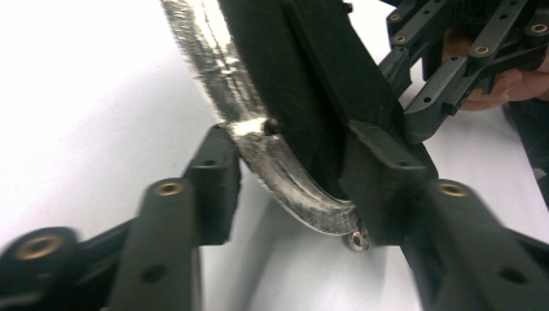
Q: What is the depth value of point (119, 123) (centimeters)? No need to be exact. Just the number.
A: 16
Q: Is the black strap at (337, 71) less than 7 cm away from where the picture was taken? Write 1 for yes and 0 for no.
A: 0
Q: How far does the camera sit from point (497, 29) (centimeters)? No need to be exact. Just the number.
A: 14
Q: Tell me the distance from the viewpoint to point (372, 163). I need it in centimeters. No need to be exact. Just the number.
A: 9
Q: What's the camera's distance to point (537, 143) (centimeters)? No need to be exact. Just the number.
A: 26
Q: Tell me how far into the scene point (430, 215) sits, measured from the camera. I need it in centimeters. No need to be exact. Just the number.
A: 7
